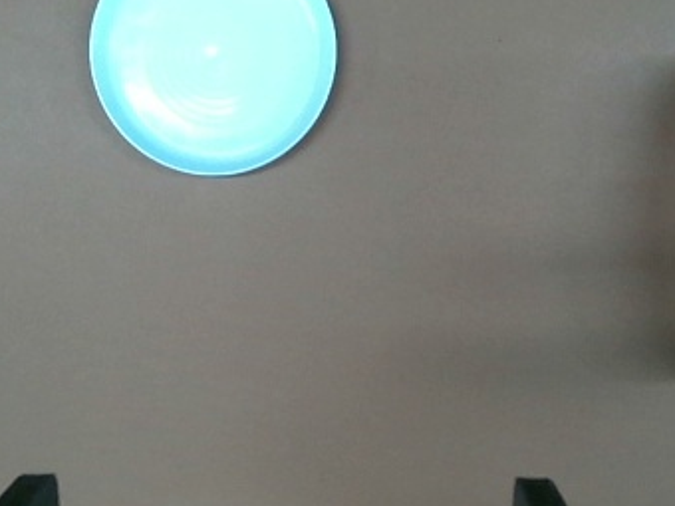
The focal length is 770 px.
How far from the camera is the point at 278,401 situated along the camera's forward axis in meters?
0.620

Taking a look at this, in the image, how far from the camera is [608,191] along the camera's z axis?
60.3 centimetres

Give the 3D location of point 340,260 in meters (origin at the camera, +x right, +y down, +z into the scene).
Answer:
(0.002, 0.006, 0.608)

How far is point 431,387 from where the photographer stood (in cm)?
61.9

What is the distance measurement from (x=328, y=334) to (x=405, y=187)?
0.131 m

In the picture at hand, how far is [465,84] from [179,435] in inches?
14.14

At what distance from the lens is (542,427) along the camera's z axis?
62.4cm

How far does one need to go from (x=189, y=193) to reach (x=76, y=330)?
14.3 centimetres

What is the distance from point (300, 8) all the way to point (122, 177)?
19.0 cm

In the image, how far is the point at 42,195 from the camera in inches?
23.66

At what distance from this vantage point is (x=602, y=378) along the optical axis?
0.619m

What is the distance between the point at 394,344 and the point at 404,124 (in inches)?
6.84

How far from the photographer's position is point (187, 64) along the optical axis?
1.924ft

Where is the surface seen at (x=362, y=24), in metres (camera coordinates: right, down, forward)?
(0.019, -0.176, 0.587)

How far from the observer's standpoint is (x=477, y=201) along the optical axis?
0.603m

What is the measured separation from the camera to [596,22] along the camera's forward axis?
58.8 cm

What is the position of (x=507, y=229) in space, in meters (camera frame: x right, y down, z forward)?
(0.133, -0.019, 0.606)

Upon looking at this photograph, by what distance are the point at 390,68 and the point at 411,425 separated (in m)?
0.284
